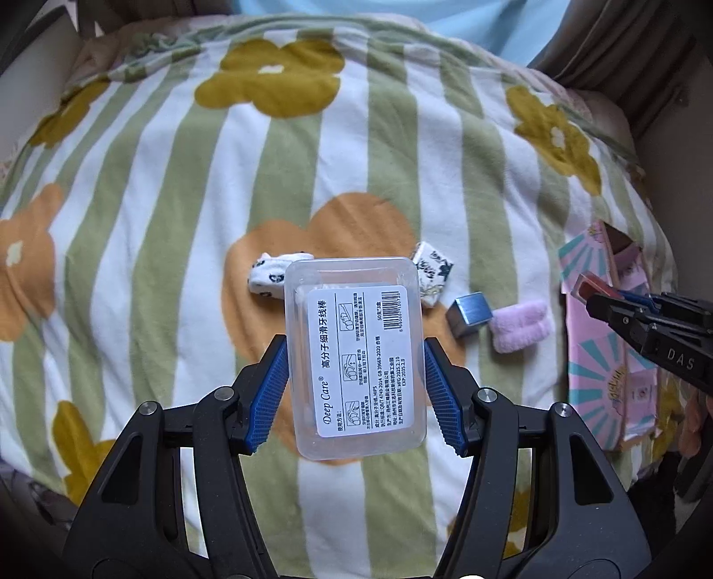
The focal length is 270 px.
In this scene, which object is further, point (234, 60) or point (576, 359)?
point (234, 60)

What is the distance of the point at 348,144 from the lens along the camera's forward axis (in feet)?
1.100

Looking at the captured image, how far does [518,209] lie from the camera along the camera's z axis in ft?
1.174

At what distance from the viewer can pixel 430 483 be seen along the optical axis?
0.220m

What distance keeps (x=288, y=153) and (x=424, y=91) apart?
280mm

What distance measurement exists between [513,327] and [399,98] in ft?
1.149

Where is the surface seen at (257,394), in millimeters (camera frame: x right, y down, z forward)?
(-31, 39, 78)

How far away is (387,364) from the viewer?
105 millimetres

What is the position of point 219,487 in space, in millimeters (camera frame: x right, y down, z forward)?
(-31, 48, 42)

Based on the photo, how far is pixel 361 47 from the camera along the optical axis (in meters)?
0.389

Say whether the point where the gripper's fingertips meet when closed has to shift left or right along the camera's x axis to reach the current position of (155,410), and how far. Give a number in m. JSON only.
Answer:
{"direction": "left", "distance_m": 0.063}

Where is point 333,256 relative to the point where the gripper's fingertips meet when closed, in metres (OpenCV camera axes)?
(-0.025, -0.054, 0.172)

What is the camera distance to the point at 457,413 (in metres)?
0.071

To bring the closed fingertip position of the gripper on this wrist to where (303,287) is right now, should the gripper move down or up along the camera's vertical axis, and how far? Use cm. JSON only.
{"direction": "up", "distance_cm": 2.9}

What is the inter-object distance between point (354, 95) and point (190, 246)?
0.306 meters

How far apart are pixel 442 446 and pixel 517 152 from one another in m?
0.428

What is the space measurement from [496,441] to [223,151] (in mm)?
379

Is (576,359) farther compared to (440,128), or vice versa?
(440,128)

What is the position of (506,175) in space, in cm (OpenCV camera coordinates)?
(22.7, -14.8, 35.3)

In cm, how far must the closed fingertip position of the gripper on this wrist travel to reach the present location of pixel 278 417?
16.9

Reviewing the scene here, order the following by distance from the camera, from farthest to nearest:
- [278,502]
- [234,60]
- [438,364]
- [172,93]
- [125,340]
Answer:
[234,60] > [172,93] > [125,340] > [278,502] > [438,364]

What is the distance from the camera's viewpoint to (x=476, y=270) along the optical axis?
0.326m

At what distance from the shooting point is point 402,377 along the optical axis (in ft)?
0.346

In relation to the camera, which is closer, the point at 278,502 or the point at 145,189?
the point at 278,502

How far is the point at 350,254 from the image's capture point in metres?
0.307

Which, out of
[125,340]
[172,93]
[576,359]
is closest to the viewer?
[125,340]
